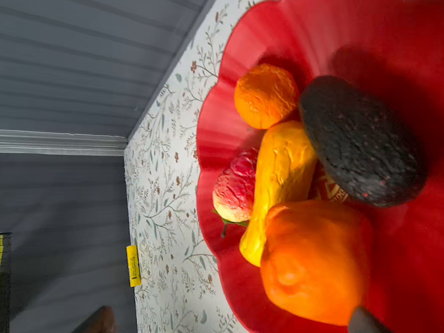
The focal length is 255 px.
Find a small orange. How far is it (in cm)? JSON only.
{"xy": [266, 95], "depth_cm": 20.3}
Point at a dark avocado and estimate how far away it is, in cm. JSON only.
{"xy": [362, 142], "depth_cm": 13.6}
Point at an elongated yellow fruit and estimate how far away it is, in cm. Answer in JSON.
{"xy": [279, 174], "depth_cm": 19.0}
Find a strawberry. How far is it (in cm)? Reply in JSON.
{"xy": [236, 185], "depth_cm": 22.2}
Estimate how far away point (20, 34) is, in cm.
39.6
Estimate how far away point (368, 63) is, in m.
0.163
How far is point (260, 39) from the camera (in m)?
0.209
